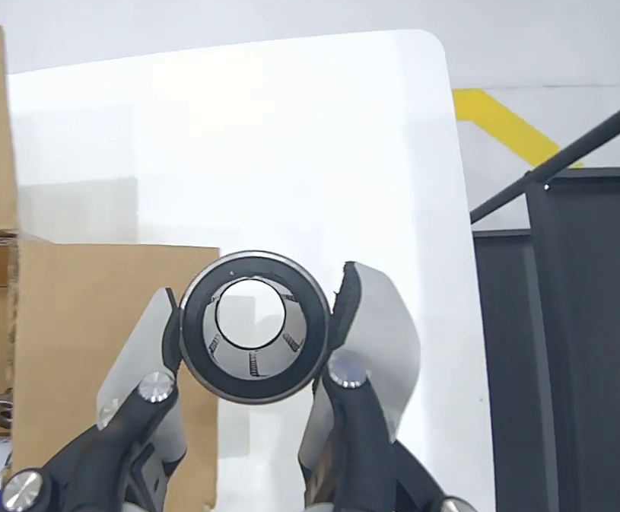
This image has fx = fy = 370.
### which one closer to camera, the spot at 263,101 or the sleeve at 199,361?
sleeve at 199,361

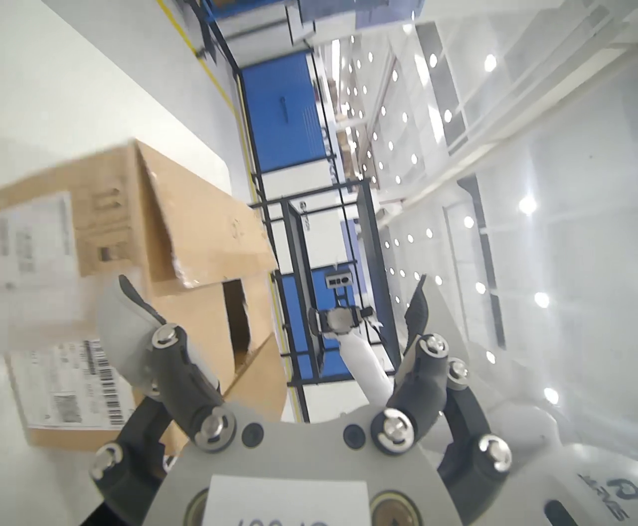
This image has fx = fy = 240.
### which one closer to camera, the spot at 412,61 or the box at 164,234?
box at 164,234

